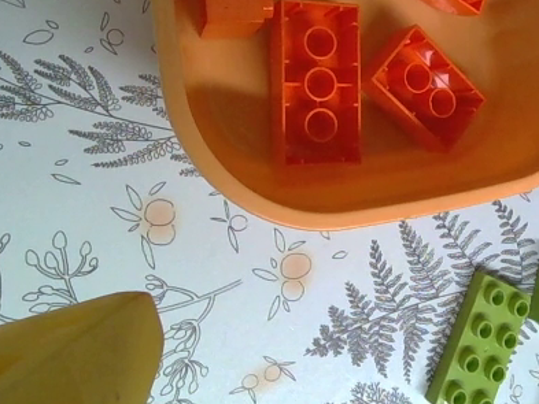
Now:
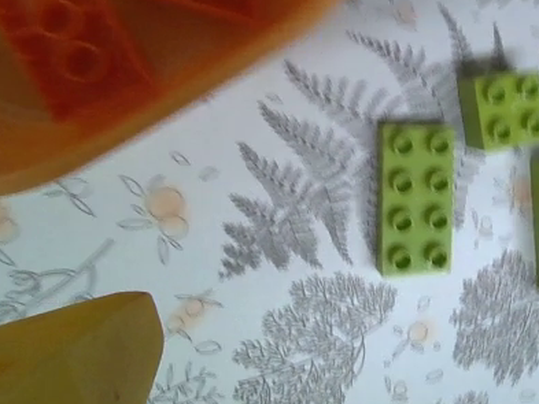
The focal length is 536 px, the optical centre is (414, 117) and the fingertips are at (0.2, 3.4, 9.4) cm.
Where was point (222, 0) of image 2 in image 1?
[436, 129]
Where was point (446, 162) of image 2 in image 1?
[517, 324]
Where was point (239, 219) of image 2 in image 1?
[344, 307]
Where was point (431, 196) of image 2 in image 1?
[498, 350]
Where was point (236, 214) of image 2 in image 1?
[344, 301]
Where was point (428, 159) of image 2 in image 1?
[506, 316]
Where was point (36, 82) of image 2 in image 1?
[282, 125]
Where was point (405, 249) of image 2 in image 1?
[463, 389]
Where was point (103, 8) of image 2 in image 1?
[356, 93]
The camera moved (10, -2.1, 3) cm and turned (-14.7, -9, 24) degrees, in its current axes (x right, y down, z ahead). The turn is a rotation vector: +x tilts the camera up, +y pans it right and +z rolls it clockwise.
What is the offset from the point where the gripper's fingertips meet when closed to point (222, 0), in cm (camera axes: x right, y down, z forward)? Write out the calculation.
Match in image 1: (436, 129)
Lens distortion: small
Without the rotation = (436, 129) rotated by (14.7, 9, -24) degrees = (495, -37)
Disparity in x = 495 - 222 = 273 px
Pixels from centre = 495 - 414 = 81 px
Depth = (focal length * move right - pixels from centre * move ahead) / disparity = (536 * 10 - 81 * 3) / 273 = (5360 - 243) / 273 = 5117 / 273 = 18.7 cm
Right of the camera = (x - centre x) * depth / focal length = (222 - 414) * 18.7 / 536 = -6.7 cm
Down from the camera = (y - centre y) * depth / focal length = (0 - 117) * 18.7 / 536 = -4.1 cm
Offset = (right, down, depth) - fingertips = (-6.7, -4.1, 18.7) - (0.2, 3.4, 9.4) = (-6.9, -7.5, 9.3) cm
Between the fingers? no
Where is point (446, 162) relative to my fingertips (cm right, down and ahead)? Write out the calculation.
Match in image 1: (517, 324)
Lens distortion: small
Without the rotation = (517, 324) rotated by (14.7, 9, -24) degrees = (646, 112)
Disparity in x = 646 - 446 = 200 px
Pixels from centre = 646 - 414 = 232 px
Depth = (focal length * move right - pixels from centre * move ahead) / disparity = (536 * 10 - 232 * 3) / 200 = (5360 - 696) / 200 = 4664 / 200 = 23.3 cm
Right of the camera = (x - centre x) * depth / focal length = (446 - 414) * 23.3 / 536 = 1.4 cm
Down from the camera = (y - centre y) * depth / focal length = (162 - 117) * 23.3 / 536 = 2.0 cm
Offset = (right, down, depth) - fingertips = (1.4, 2.0, 23.3) - (0.2, 3.4, 9.4) = (1.2, -1.4, 13.9) cm
Between the fingers? no
